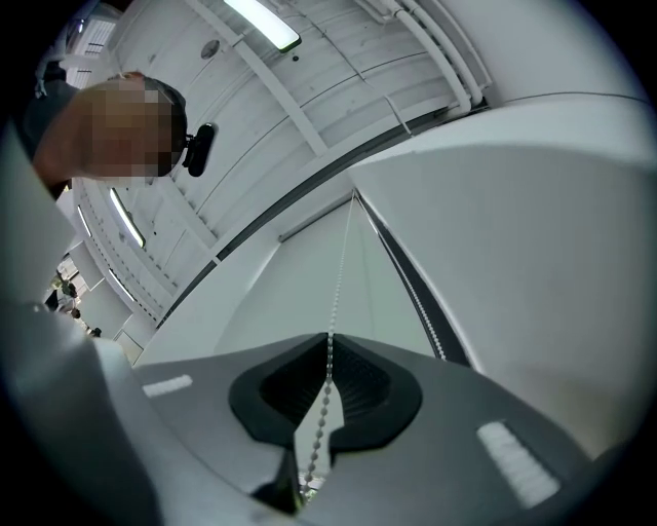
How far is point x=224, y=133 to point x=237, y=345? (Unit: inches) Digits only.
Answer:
69.1
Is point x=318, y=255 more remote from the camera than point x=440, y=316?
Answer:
yes
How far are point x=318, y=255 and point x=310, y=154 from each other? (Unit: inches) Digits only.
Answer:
40.0
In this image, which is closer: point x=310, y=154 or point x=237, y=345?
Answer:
point x=237, y=345
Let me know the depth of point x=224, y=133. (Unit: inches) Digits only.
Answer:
40.6
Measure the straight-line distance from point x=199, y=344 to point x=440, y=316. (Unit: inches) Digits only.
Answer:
29.4
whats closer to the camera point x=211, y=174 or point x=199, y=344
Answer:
point x=199, y=344
